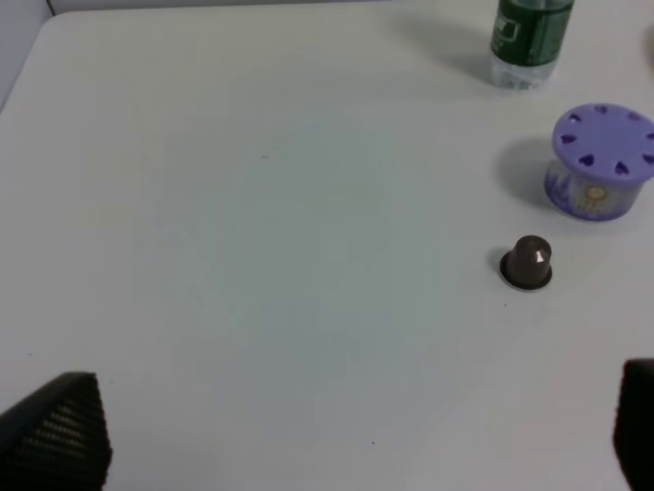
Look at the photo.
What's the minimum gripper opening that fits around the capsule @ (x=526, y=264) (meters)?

A gripper closing on the capsule @ (x=526, y=264) needs an opening of about 0.035 m.

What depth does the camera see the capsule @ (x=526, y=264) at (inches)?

From the lens, the capsule @ (x=526, y=264) is about 16.4 in away.

